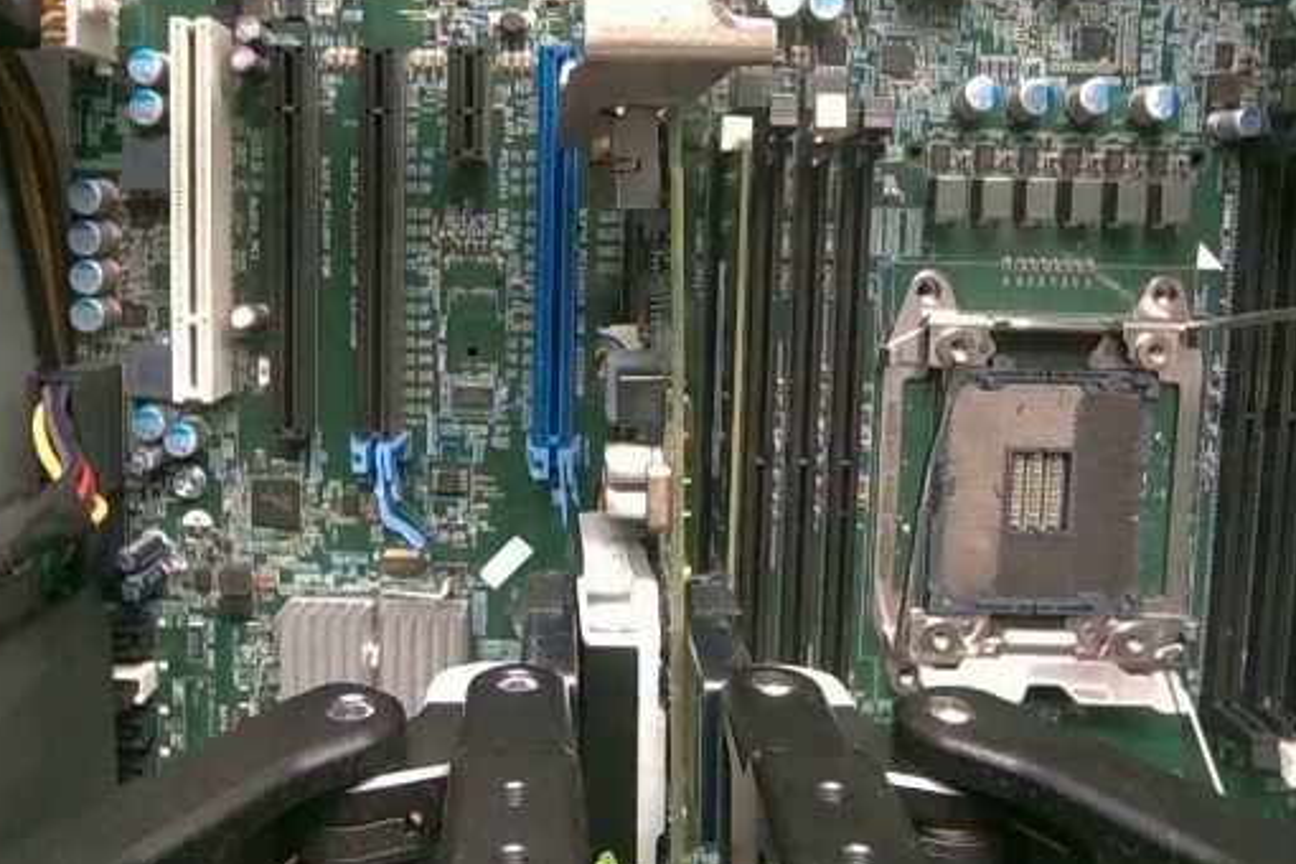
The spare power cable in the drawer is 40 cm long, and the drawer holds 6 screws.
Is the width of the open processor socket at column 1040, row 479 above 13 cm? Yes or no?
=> No
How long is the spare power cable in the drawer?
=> The spare power cable is 40 cm long.
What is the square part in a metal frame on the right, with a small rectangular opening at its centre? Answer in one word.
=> Socket
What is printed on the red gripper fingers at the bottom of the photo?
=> The gripper fingers are black, not red, and no printing can be seen on them.
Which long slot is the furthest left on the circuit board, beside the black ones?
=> The white slot is furthest left, to the left of the black slots.
